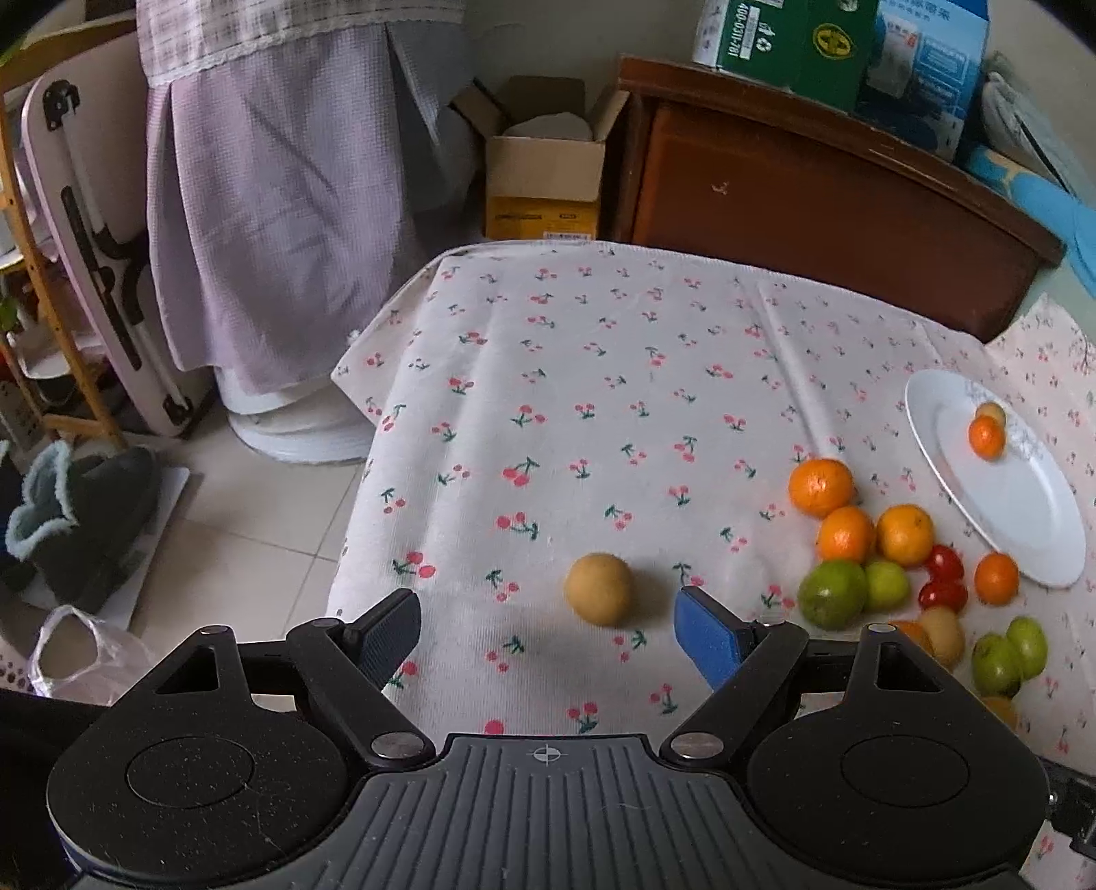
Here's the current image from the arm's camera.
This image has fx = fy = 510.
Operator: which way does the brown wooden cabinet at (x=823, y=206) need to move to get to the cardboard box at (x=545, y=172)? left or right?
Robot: left
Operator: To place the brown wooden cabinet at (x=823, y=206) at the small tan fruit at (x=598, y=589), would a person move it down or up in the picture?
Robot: down
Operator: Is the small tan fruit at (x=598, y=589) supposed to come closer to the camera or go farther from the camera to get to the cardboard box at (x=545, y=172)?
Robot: farther
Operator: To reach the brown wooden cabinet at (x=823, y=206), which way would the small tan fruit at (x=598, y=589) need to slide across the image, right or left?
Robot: right
